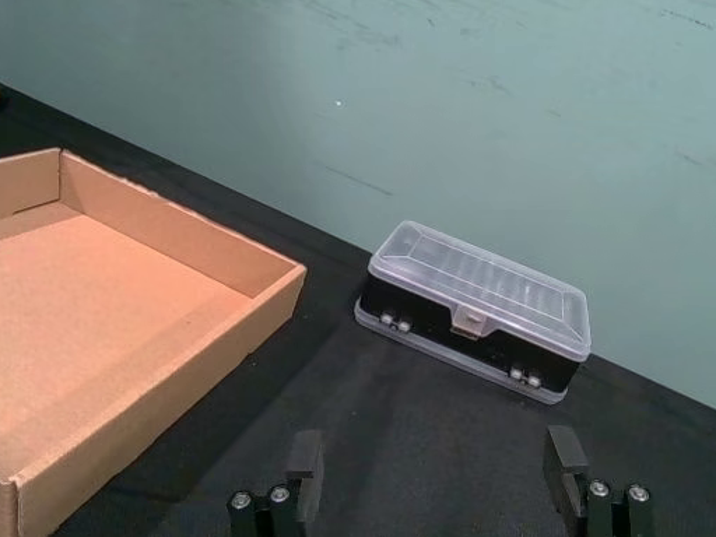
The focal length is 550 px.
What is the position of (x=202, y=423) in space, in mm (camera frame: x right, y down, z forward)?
(-76, 76, 278)

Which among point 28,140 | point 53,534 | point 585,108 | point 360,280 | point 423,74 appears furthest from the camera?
point 423,74

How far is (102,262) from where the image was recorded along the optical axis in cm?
36.2

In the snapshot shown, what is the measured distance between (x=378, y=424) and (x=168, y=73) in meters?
0.69

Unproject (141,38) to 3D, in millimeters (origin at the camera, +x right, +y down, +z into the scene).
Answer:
(-314, -336, 811)

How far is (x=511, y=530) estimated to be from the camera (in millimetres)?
270

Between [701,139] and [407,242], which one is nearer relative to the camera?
[407,242]

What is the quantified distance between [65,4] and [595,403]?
0.91 meters

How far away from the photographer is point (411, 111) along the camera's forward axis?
692mm

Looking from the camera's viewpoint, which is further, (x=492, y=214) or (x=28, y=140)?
(x=492, y=214)

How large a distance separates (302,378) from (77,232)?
189mm

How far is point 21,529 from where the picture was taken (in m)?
0.20

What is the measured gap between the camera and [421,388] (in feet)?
1.13

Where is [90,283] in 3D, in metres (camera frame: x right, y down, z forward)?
(-0.161, 0.009, 0.340)

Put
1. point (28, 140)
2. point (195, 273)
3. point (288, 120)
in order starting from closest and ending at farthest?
point (195, 273), point (28, 140), point (288, 120)

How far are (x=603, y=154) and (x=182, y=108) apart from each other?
0.59 m

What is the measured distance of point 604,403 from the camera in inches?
15.01

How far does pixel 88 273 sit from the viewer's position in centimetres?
34.8

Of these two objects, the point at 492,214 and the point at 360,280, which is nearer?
the point at 360,280

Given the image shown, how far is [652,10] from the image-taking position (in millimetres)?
549

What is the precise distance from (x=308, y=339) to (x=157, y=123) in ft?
2.07

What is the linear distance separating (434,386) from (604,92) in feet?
1.42

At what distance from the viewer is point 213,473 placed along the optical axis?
25.5cm
